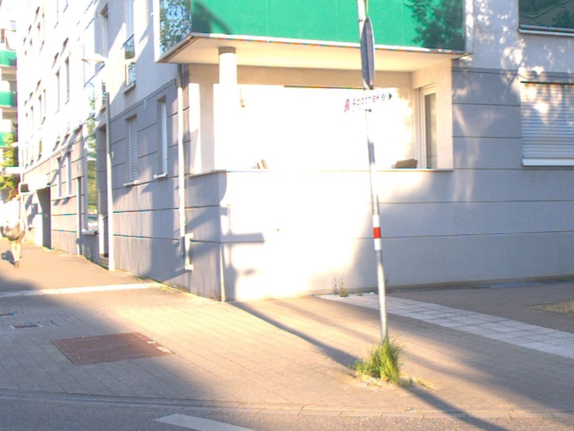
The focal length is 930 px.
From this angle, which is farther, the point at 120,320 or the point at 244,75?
the point at 244,75

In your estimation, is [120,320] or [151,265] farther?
[151,265]

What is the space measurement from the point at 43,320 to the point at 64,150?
1985cm

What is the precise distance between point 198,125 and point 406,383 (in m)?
8.09

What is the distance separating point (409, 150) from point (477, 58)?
1989 millimetres

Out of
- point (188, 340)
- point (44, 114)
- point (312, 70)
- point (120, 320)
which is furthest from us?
point (44, 114)

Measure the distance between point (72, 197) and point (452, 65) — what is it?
17.6m

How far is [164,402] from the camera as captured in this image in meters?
7.31

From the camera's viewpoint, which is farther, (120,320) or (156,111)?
(156,111)

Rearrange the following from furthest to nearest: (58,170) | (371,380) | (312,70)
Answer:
(58,170), (312,70), (371,380)

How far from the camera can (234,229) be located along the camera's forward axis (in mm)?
13265

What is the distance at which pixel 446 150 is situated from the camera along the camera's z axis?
15096 millimetres

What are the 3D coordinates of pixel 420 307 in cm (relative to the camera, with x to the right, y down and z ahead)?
(171, 112, 1189)

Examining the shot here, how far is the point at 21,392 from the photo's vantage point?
789 cm

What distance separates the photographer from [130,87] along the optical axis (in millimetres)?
19872

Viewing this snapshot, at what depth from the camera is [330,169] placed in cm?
1382

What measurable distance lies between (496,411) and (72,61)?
24.3m

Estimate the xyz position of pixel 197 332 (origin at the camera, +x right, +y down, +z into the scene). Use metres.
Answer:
(-1.01, 1.25, 10.57)

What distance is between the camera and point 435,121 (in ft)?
53.0

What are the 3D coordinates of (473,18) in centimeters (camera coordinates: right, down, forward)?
(289, -292, 1434)

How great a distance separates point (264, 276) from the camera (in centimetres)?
1346

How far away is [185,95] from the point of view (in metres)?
15.0

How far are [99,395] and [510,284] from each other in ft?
28.4
